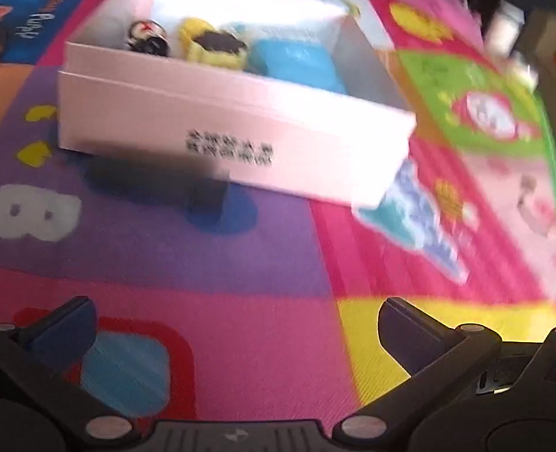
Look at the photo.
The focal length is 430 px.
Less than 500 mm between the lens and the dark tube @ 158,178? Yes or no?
Yes
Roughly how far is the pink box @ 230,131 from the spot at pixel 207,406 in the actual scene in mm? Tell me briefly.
~138 mm
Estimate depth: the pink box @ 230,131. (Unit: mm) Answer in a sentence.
The pink box @ 230,131 sits about 225 mm away.
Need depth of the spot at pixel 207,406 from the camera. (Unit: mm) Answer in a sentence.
I'd estimate 157 mm.
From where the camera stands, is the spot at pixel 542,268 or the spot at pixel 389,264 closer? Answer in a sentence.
The spot at pixel 389,264 is closer.
